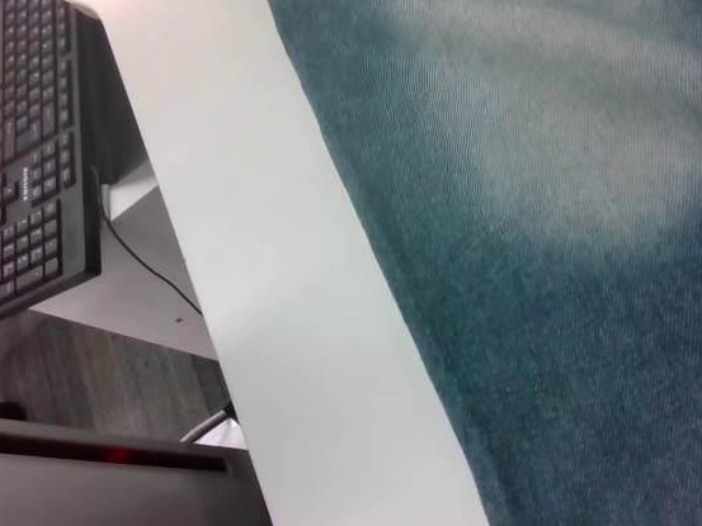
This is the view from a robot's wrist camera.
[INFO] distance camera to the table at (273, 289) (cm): 29.9
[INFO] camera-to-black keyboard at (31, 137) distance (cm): 74.5
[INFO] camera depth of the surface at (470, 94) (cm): 26.7
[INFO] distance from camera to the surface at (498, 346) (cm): 23.5
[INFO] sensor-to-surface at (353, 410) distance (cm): 26.5
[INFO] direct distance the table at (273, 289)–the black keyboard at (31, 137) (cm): 53.9
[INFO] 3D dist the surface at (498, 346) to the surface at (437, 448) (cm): 3.9
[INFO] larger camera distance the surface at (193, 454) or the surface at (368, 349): surface at (193, 454)
